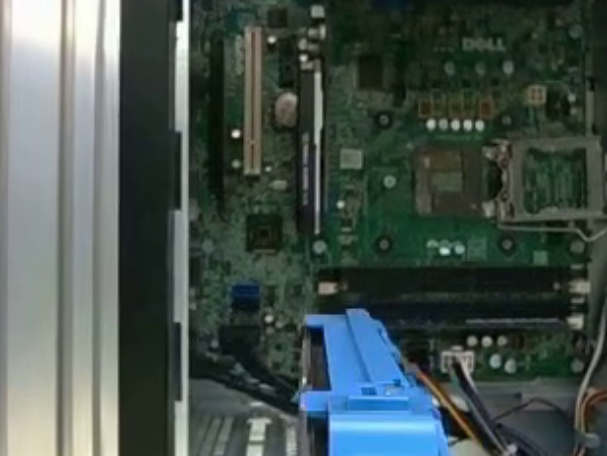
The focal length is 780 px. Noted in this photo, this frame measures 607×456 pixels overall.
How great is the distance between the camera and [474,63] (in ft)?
1.53

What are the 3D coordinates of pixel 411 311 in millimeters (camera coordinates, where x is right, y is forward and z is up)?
(64, 458, -49)

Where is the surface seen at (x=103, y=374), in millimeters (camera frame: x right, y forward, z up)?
(-122, 480, -90)

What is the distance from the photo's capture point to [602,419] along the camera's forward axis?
1.436 ft

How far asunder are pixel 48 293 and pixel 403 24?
0.892 feet

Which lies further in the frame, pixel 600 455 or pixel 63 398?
pixel 63 398

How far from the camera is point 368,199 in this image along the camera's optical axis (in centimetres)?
46.8

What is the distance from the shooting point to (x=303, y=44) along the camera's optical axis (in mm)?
456

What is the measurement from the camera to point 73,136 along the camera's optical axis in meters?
0.48

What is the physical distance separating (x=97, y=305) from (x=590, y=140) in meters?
0.31

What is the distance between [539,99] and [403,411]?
1.193ft

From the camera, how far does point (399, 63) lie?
1.539 feet

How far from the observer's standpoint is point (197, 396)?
1.520 ft

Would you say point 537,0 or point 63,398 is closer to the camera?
point 537,0

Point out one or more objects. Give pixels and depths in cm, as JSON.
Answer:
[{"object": "green circuit board", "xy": [374, 158], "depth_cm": 46.9}]

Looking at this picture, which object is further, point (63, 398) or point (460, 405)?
point (63, 398)

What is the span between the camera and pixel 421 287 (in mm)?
461

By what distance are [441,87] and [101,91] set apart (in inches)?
8.25
